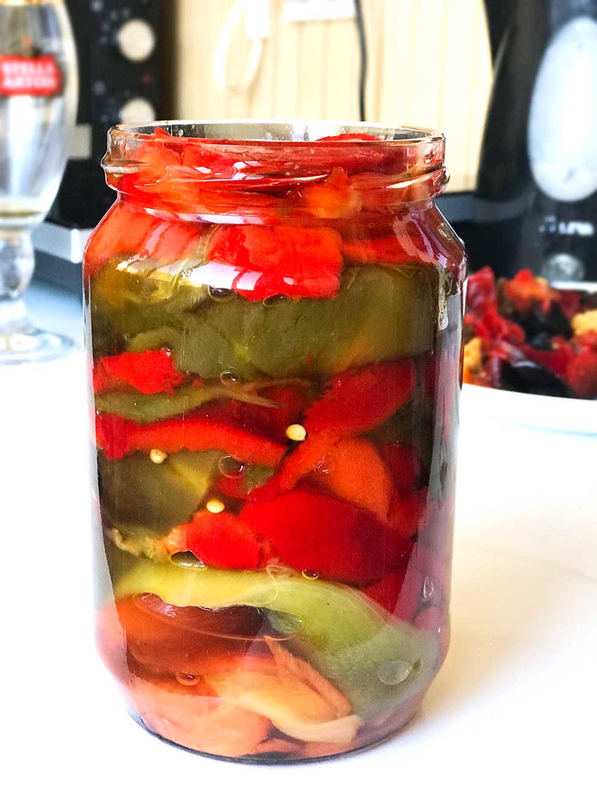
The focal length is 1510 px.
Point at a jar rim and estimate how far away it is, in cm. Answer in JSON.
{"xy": [279, 131], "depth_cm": 40.7}
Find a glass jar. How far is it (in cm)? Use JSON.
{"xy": [275, 433], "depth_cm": 33.9}
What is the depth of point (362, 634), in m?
0.353
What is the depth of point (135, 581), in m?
0.362
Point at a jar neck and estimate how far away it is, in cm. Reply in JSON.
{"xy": [273, 176], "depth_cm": 33.4}
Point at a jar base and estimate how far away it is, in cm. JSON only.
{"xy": [291, 757], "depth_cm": 35.8}
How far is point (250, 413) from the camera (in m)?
0.339
